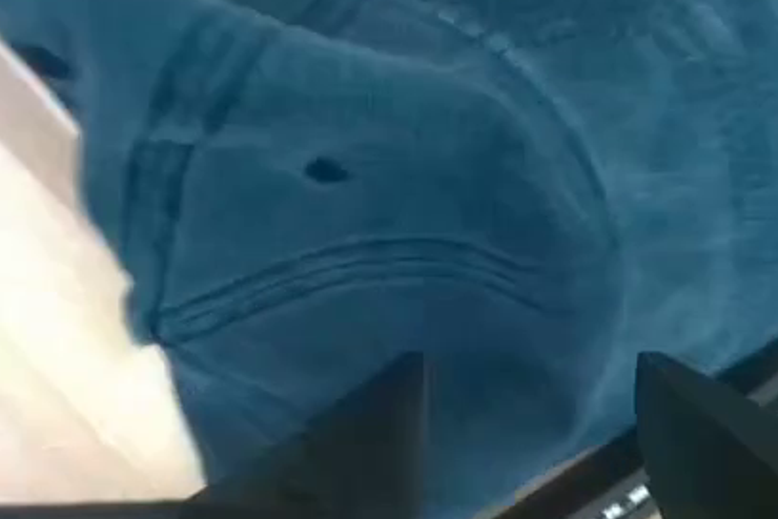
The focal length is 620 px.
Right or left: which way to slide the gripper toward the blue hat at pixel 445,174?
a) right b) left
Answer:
b)
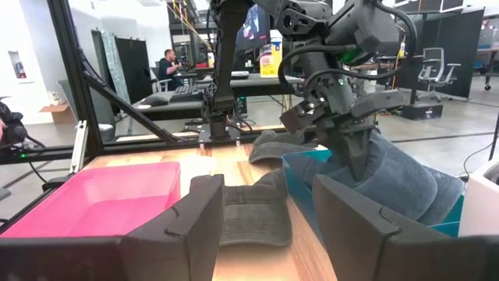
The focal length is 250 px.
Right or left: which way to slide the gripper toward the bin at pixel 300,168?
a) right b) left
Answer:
a)
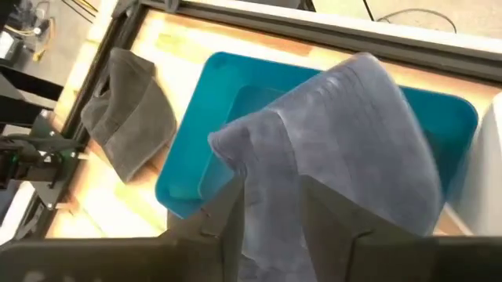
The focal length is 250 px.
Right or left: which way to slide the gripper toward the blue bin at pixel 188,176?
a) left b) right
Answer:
a)
